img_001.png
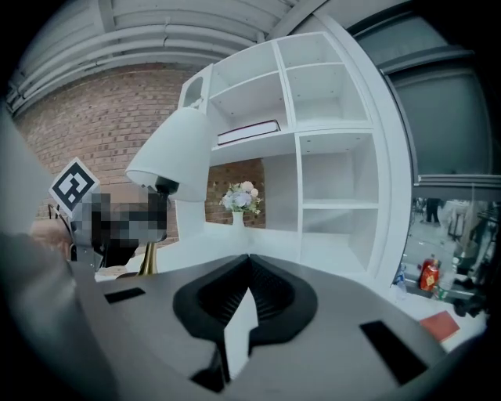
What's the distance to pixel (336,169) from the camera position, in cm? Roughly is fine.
53 centimetres
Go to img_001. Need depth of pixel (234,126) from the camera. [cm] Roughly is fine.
71 centimetres
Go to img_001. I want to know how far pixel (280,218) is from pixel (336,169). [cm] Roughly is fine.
66 centimetres
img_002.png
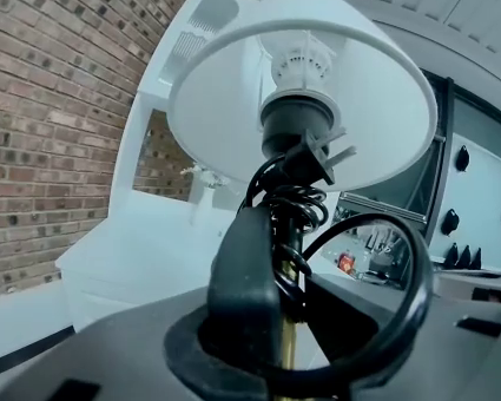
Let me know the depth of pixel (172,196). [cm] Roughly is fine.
130 centimetres
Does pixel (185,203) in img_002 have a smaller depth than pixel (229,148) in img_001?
no
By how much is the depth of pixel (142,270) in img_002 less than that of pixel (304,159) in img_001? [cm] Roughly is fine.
18 centimetres
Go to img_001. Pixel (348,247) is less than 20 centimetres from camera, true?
no
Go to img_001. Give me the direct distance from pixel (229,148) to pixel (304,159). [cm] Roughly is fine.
44 centimetres
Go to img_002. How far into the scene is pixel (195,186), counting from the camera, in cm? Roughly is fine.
148 centimetres
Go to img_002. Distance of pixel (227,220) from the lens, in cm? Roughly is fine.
103 centimetres
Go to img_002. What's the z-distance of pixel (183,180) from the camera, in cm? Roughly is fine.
136 centimetres
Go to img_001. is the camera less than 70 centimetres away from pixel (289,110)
yes
